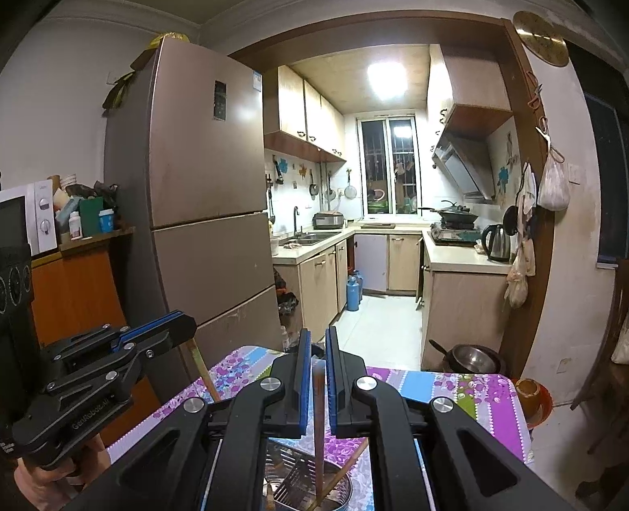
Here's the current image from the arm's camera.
The z-distance from the camera to the tall fridge located at (203, 219) is 78.5 cm.
The z-distance from the camera to the metal bowl located at (474, 357) is 112.6 cm.
The z-distance from the camera to point (377, 184) is 316.6 cm.
The z-distance from the camera to point (333, 246) is 217.3 cm.
The z-distance from the camera to point (502, 301) is 110.1 cm.
